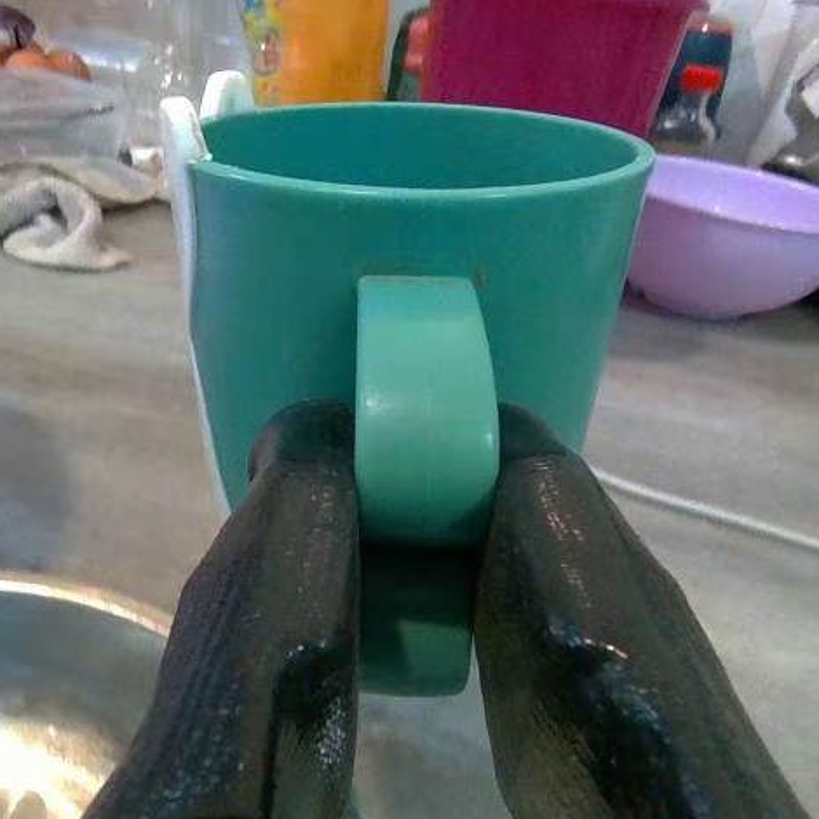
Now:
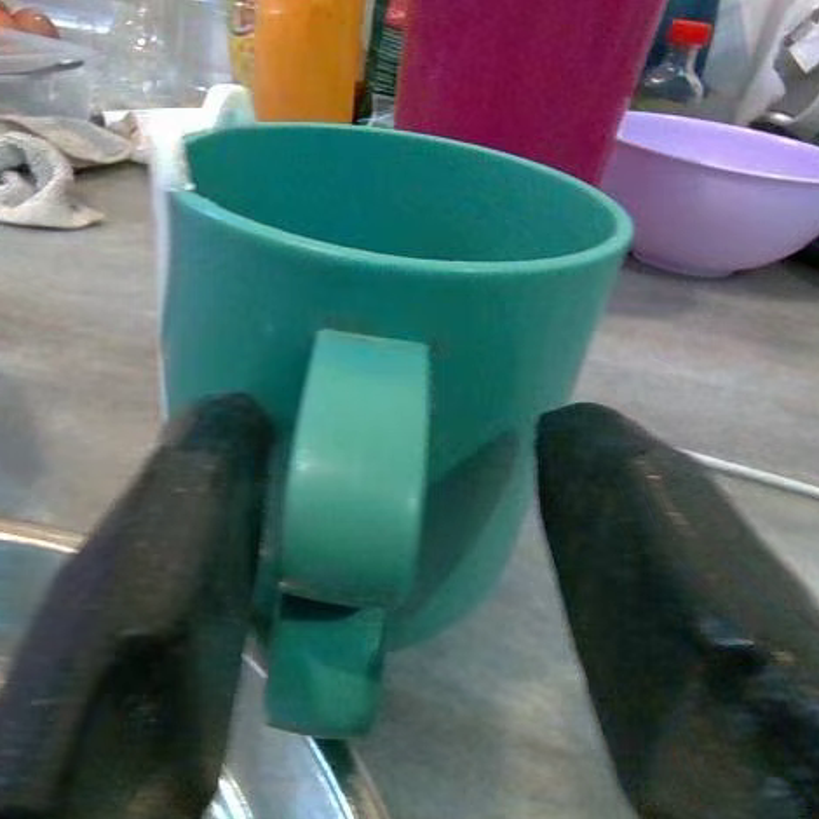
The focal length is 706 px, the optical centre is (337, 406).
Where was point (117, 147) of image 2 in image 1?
[144, 186]
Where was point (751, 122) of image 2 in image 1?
[763, 164]
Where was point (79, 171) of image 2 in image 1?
[107, 211]
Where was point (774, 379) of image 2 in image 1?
[780, 426]
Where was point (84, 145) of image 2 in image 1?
[112, 185]
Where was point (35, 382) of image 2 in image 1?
[66, 427]
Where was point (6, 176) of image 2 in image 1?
[39, 218]
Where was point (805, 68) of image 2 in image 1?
[816, 113]
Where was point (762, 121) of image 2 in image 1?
[773, 163]
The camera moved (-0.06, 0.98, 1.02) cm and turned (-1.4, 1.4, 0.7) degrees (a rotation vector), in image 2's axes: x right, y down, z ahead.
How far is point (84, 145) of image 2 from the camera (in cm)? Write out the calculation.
In image 1: (112, 185)
Lens distortion: small
Corrected for the turn = (112, 185) rotated by (1.4, -1.4, -0.7) degrees = (88, 167)
Disparity in y = 167 - 145 = 22 px
Pixels from centre = 167 - 406 = -239 px
Depth = (focal length * move down - pixels from centre * move ahead) / disparity = (706 * 0.98 - (-239) * 1.02) / 22 = (691.88 - (-243.78)) / 22 = 935.66 / 22 = 42.5 cm
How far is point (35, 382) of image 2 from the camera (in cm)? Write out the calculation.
In image 1: (66, 427)
Lens distortion: small
Corrected for the turn = (66, 427) rotated by (1.4, -1.4, -0.7) degrees = (46, 413)
Disparity in y = 413 - 382 = 31 px
Pixels from centre = 413 - 406 = 7 px
Depth = (focal length * move down - pixels from centre * move ahead) / disparity = (706 * 0.98 - 7 * 1.02) / 31 = (691.88 - 7.14) / 31 = 684.74 / 31 = 22.1 cm
